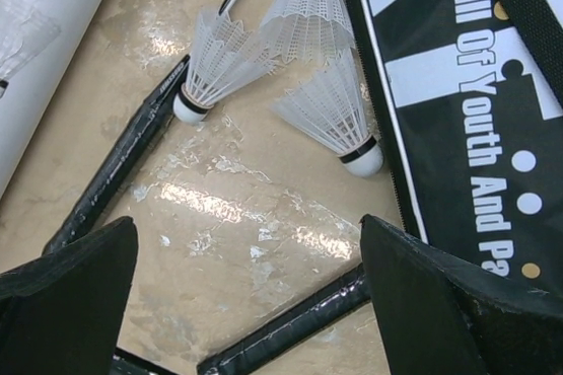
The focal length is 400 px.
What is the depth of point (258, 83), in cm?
29.5
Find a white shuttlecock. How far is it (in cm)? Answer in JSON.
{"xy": [323, 108], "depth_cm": 23.6}
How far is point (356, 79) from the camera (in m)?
0.241
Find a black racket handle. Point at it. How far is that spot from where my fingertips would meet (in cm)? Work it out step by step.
Where the fingertips would meet: pixel (247, 224), depth ≈ 14.9 cm
Black racket handle: pixel (346, 294), depth ≈ 26.4 cm
Ahead = object depth − fingertip depth = 26.4 − 14.9 = 11.5 cm
Right of the fingertips ≈ 6.4 cm
Down from the fingertips ≈ 6.0 cm
Straight-line distance = √(ahead² + right² + down²) = √(11.5² + 6.4² + 6.0²) = 14.5 cm
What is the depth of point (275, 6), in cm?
24.0
